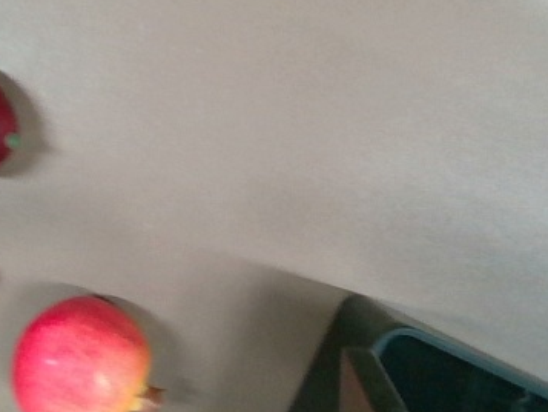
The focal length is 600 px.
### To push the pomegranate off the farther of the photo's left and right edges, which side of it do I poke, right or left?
Left.

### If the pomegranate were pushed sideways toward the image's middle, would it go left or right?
Right.

